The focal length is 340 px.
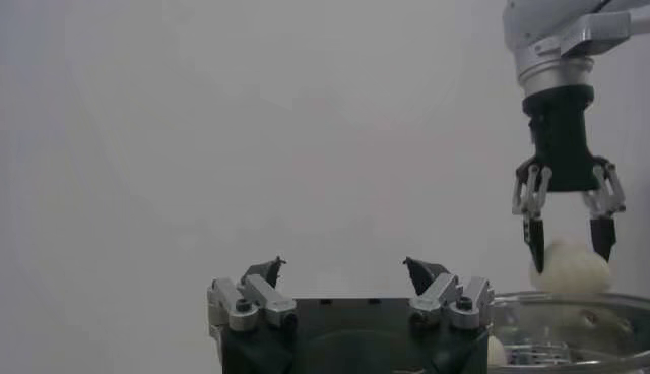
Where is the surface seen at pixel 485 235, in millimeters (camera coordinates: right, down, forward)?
(331, 97, 692)

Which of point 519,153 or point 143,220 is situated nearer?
point 143,220

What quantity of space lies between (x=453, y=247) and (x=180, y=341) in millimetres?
539

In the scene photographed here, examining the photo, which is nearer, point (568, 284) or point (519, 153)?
point (568, 284)

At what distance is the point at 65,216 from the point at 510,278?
0.840m

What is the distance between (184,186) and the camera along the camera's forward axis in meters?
0.590

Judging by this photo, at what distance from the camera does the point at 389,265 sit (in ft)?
2.129

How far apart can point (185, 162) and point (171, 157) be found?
0.026 meters

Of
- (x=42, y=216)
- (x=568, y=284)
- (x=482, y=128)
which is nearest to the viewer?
(x=568, y=284)

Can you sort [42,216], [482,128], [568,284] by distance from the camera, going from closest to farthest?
[568,284] → [42,216] → [482,128]

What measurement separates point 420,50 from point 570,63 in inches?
15.73

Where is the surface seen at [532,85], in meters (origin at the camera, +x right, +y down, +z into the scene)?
(0.222, -0.110, 0.357)

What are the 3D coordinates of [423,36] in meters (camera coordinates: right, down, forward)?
(0.203, -0.320, 0.701)

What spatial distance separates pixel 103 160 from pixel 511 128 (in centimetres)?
80.5

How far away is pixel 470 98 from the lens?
0.710 meters

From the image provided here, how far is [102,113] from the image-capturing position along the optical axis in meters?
0.574

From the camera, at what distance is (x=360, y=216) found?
0.647 meters

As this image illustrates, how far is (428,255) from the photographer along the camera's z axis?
0.666m

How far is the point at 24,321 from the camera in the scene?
0.527m

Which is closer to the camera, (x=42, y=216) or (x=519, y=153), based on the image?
(x=42, y=216)

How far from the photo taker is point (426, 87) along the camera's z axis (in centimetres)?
69.3

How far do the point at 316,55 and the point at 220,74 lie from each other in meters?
0.187

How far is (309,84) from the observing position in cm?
64.9
